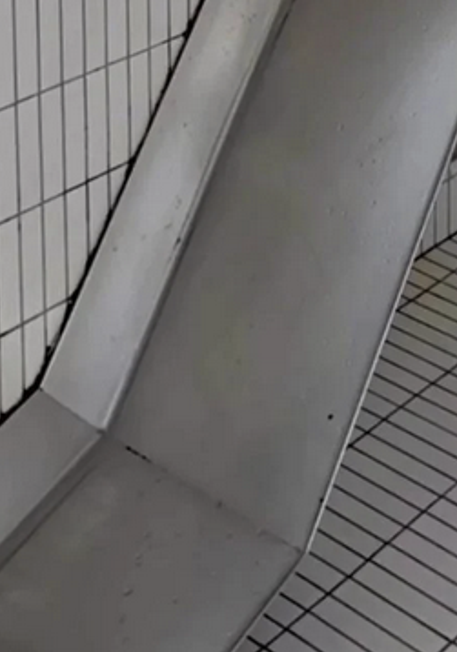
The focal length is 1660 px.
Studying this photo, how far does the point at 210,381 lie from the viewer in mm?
1840

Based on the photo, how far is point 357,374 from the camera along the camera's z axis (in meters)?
1.77

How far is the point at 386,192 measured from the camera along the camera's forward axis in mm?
1813

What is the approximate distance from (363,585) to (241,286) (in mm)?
373

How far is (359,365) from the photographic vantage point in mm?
1771

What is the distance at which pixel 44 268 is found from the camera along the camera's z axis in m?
1.88

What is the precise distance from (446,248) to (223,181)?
2.60 ft

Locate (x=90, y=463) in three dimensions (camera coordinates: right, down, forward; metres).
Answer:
(-0.15, 0.15, 1.86)

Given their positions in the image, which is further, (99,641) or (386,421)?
(386,421)

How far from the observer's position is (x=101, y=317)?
191cm

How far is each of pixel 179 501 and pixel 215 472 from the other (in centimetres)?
5

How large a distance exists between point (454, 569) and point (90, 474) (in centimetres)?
44

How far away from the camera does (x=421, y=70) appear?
1.84m

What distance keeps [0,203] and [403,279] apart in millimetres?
441

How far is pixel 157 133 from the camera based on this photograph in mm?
1936

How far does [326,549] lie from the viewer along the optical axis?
197 cm

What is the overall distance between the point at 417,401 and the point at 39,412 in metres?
0.58

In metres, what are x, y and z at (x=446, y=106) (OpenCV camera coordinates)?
(0.24, -0.24, 1.81)

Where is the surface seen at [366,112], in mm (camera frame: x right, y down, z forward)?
(155, -240, 1849)

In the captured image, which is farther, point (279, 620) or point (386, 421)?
point (386, 421)
